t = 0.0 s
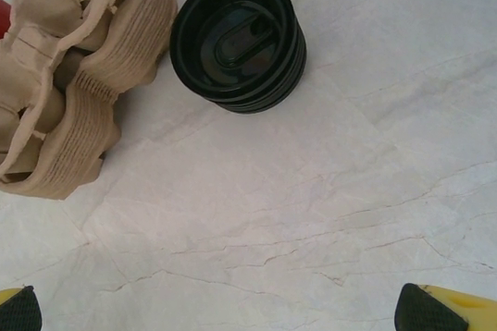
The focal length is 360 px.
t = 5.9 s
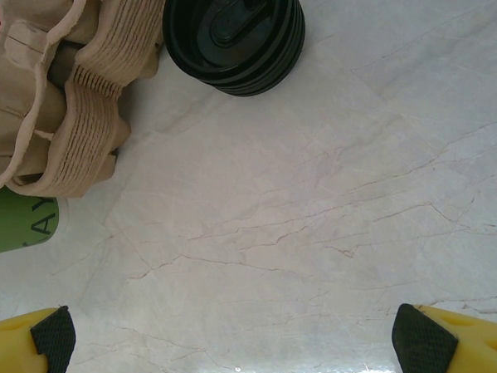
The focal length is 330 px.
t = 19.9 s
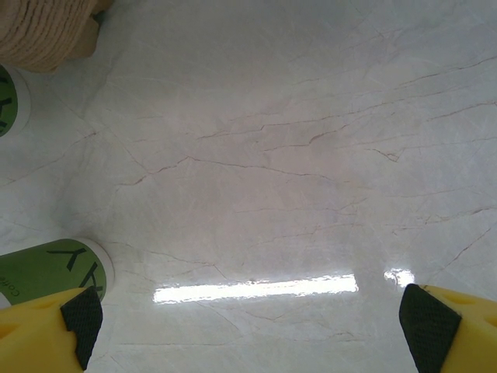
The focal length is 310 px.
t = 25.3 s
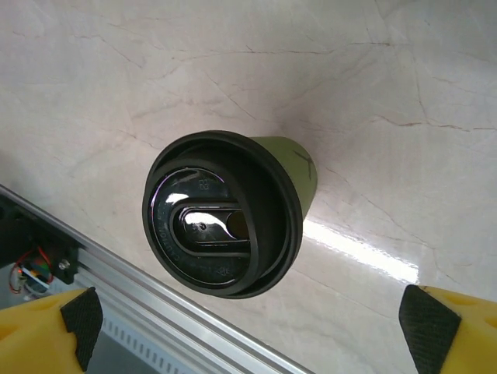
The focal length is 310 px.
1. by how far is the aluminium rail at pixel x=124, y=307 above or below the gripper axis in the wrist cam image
235 millimeters down.
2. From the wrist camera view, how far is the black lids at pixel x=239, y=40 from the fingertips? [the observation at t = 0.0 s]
210 millimeters.
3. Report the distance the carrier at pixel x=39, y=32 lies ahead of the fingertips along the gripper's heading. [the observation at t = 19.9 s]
118 millimeters.
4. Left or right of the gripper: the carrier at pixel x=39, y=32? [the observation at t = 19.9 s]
Left.
